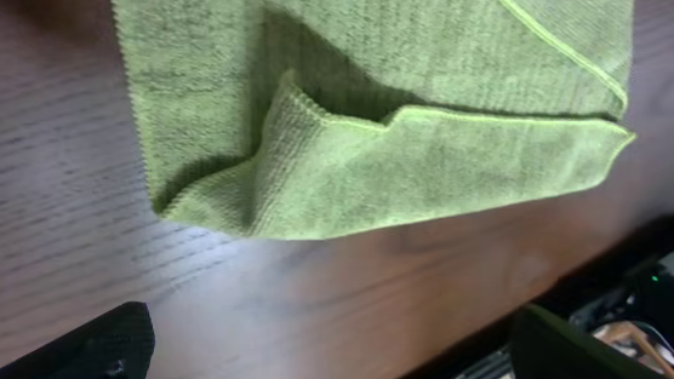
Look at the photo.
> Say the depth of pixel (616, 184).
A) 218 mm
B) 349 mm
B
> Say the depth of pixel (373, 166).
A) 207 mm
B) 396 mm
A
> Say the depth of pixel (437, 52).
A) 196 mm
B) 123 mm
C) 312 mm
A
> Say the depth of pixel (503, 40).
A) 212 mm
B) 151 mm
A
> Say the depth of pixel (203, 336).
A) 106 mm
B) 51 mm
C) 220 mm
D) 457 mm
C
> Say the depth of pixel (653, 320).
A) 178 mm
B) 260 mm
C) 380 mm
C
